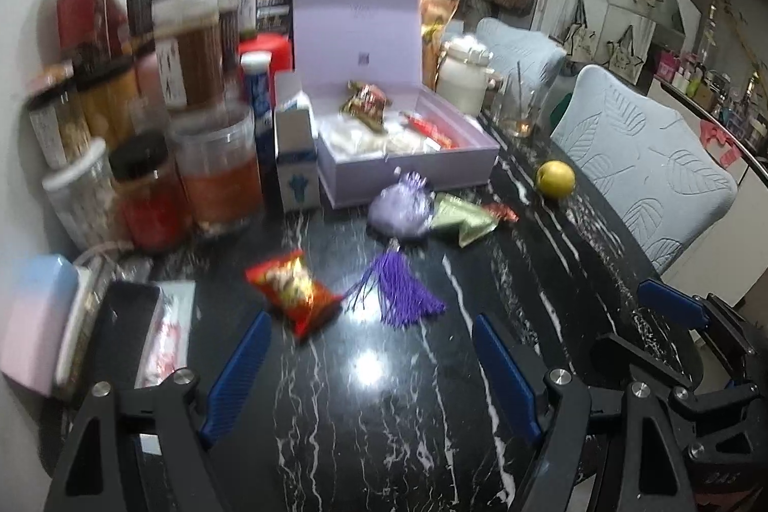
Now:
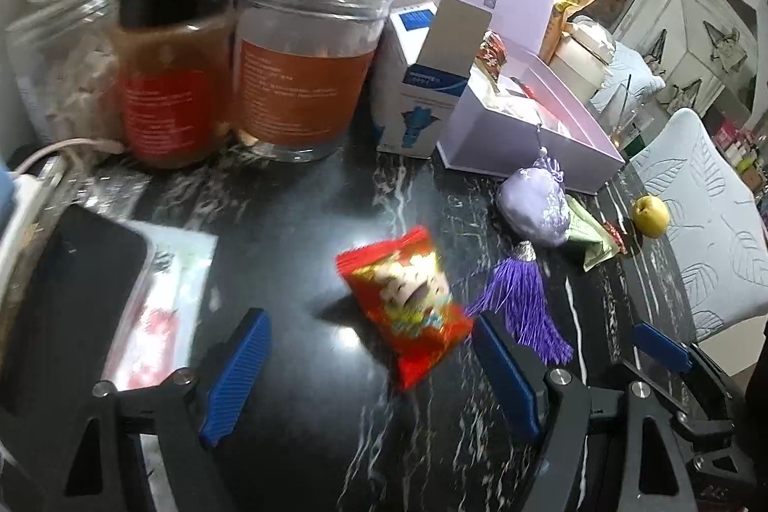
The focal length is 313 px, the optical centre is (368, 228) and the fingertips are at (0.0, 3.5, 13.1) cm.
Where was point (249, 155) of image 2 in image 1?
[208, 234]
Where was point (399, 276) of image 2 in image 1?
[278, 275]
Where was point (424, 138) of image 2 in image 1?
[309, 193]
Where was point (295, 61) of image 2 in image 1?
[211, 176]
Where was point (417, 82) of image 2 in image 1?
[286, 161]
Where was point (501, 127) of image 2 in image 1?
[356, 169]
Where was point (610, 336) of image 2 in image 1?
[502, 289]
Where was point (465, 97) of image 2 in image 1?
[325, 159]
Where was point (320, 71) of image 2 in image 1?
[227, 178]
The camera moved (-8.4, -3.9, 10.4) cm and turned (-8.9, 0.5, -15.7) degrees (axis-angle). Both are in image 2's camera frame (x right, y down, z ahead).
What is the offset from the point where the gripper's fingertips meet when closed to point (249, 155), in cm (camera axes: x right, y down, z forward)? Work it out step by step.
Same point in image 1: (208, 234)
Lens distortion: too large to triangulate
Depth ~ 18.0 cm
Right of the camera ~ -7.3 cm
Down from the camera ~ -4.5 cm
From the fingertips = (right, down, depth) - fingertips = (-7.3, -4.5, 18.0) - (0.0, 3.5, 13.1) = (-7.3, -8.0, 4.9) cm
Between the fingers? no
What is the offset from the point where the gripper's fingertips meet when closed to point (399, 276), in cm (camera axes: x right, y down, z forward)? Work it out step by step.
Same point in image 1: (278, 275)
Lens distortion: small
Without the rotation = (278, 275) rotated by (8.9, -0.5, 15.7) degrees = (273, 200)
Disparity in x = 273 - 399 = -126 px
Pixels from centre = 273 - 368 = -95 px
Depth = (focal length * move right - pixels from centre * move ahead) / disparity = (313 * (-8.4) - (-95) * 10.4) / (-126) = (-2629.2 - (-988)) / (-126) = -1641.2 / (-126) = 13.0 cm
Right of the camera = (x - centre x) * depth / focal length = (399 - 368) * 13.0 / 313 = 1.3 cm
Down from the camera = (y - centre y) * depth / focal length = (276 - 228) * 13.0 / 313 = 2.0 cm
From the fingertips = (right, down, depth) - fingertips = (1.3, 2.0, 13.0) - (0.0, 3.5, 13.1) = (1.3, -1.5, -0.1) cm
Between the fingers? maybe
